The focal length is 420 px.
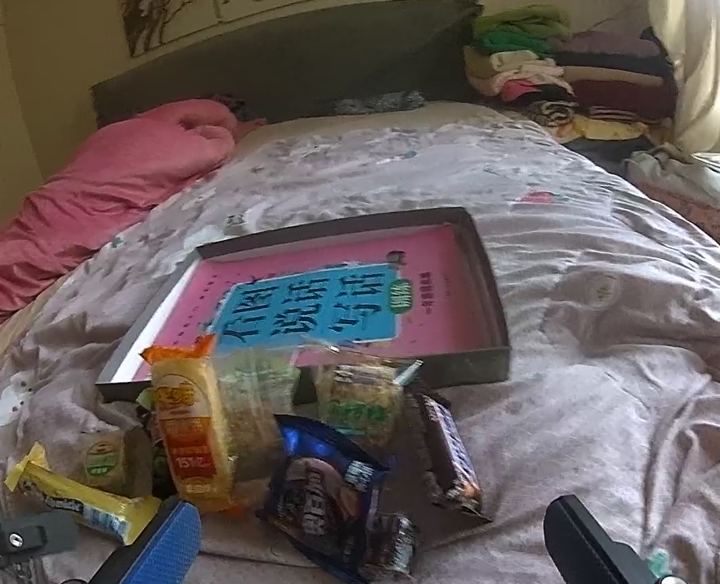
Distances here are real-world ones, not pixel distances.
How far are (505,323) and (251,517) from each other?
18.9cm

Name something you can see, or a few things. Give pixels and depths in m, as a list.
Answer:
- pink duvet [62, 224]: 0.677 m
- green label [363, 400]: 0.208 m

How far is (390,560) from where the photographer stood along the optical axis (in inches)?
5.92

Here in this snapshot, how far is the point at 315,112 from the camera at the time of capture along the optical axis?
6.526 ft

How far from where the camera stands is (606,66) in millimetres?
1397

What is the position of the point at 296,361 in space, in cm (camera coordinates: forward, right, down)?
(22.5, -3.5, 3.8)

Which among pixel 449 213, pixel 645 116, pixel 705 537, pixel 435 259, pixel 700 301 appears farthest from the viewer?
pixel 645 116

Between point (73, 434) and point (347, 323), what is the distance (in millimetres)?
232

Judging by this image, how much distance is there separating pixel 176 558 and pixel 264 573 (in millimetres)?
110

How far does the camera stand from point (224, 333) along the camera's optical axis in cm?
34.5

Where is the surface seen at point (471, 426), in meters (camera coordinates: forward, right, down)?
(0.219, 0.063, 0.074)

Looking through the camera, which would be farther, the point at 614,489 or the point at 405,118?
the point at 405,118

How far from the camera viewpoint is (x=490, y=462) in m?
0.20

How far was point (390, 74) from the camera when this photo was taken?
1.90 metres

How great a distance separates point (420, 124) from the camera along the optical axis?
1.09m

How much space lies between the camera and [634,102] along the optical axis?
1.39 metres

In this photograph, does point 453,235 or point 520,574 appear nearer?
point 520,574

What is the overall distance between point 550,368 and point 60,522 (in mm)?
303
